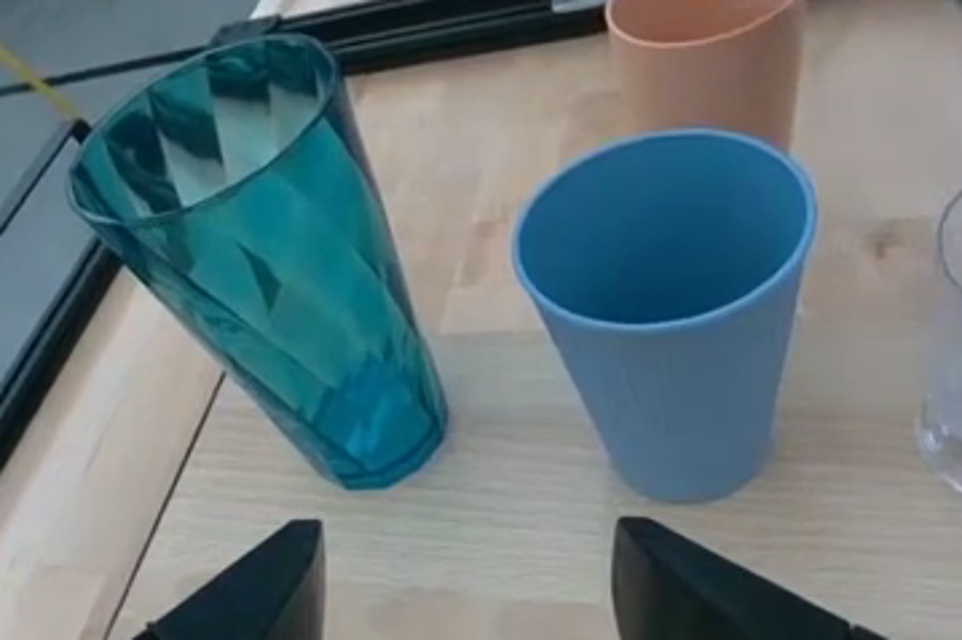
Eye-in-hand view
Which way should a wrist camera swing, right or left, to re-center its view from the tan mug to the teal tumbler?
left
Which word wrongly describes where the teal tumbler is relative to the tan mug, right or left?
right
